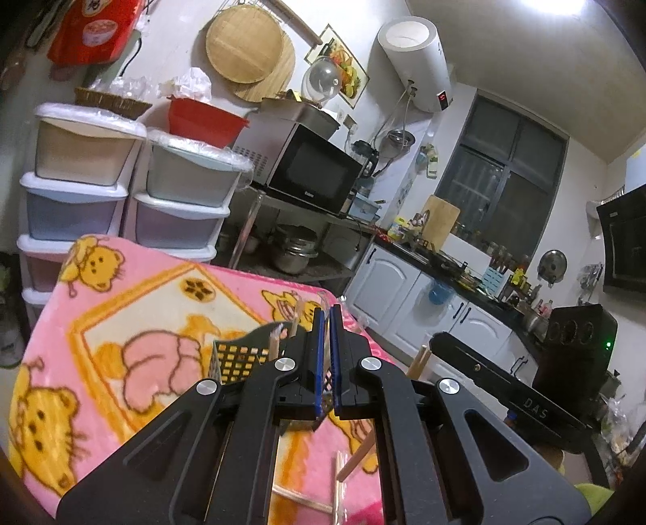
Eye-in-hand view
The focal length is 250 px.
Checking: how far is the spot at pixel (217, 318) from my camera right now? It's roughly 18.6 in from the lens.
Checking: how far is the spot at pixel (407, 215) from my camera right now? It's roughly 87.4 in from the lens.
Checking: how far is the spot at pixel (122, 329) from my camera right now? It's roughly 11.9 in from the lens.
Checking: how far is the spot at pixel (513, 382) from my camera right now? It's roughly 4.1 in from the lens.
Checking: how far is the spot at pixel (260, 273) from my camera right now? It's roughly 43.3 in from the lens.
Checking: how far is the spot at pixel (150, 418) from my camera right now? It's roughly 8.2 in from the lens.
